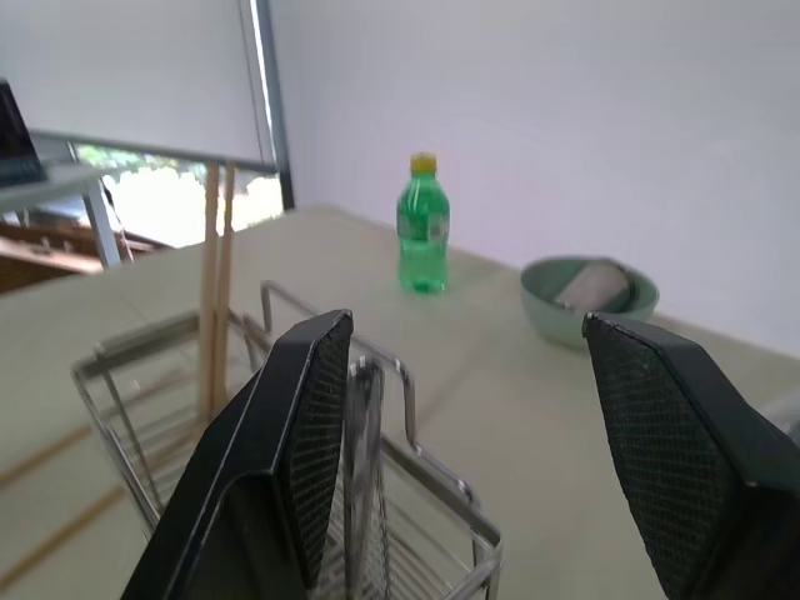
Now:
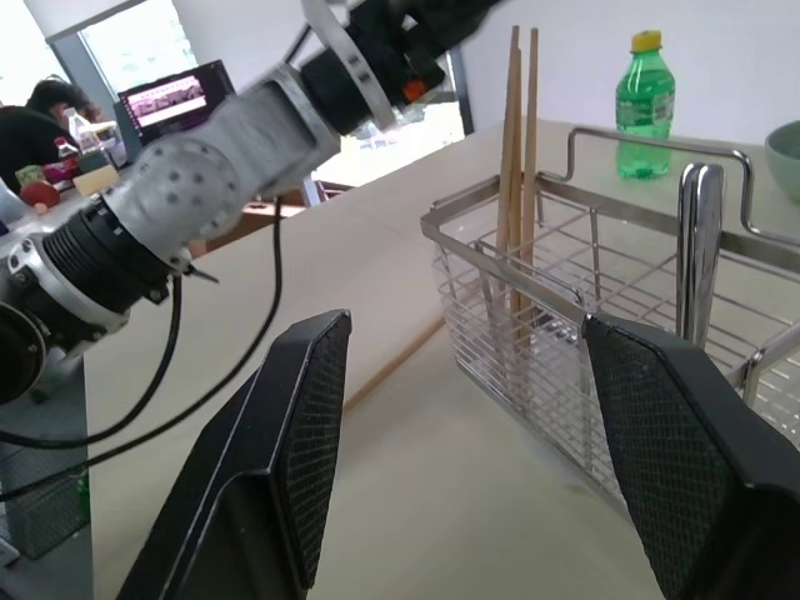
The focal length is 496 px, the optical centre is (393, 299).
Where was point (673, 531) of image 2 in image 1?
on the gripper
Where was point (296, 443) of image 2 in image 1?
on the gripper
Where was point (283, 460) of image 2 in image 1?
on the gripper
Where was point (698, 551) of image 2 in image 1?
on the gripper
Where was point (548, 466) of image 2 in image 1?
out of view
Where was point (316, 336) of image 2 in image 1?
on the gripper
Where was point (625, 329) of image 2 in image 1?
on the gripper
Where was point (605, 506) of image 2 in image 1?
out of view
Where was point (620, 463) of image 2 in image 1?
on the gripper
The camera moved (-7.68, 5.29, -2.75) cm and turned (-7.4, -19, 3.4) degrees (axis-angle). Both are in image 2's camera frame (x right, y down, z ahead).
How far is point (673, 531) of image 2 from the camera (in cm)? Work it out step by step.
Same point in image 1: it moves with the camera, so can't triangulate
Depth by eye: about 6.7 cm
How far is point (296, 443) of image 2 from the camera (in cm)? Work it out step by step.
Same point in image 1: it moves with the camera, so can't triangulate
Depth by eye: about 6.5 cm
